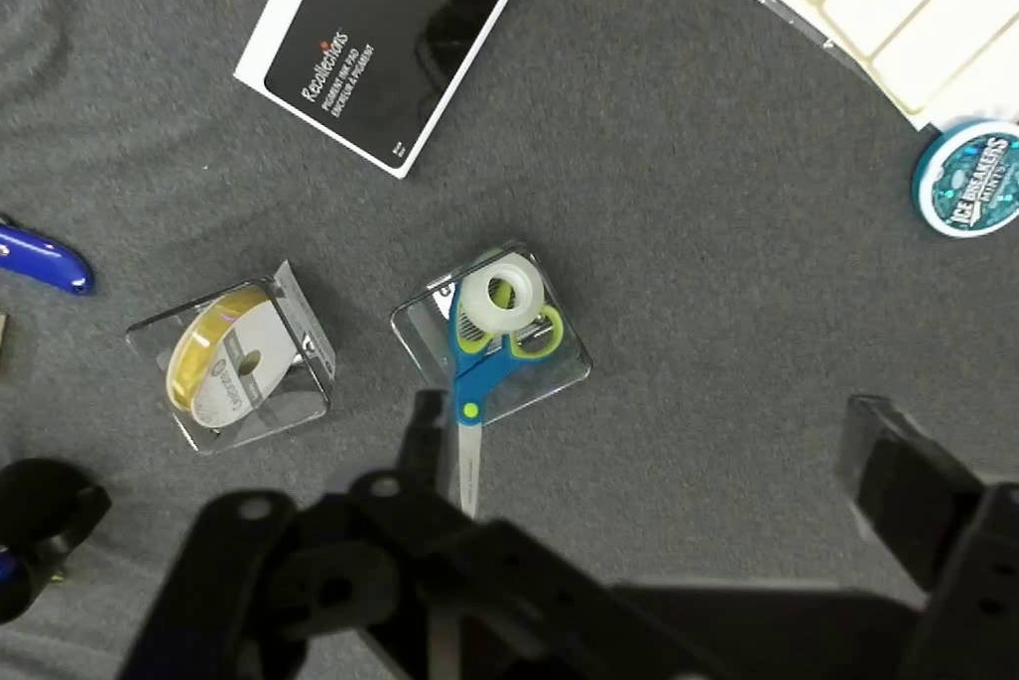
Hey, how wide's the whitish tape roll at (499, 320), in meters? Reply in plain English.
To grasp the whitish tape roll at (499, 320), the gripper must open about 0.054 m.

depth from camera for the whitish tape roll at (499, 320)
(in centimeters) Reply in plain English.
The camera is separated from the whitish tape roll at (499, 320) by 47.5 cm.

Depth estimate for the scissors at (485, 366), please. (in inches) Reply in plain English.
In this image, the depth of the scissors at (485, 366) is roughly 18.9 in.

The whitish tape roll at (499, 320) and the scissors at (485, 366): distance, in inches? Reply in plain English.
The distance separating the whitish tape roll at (499, 320) and the scissors at (485, 366) is roughly 1.3 in.

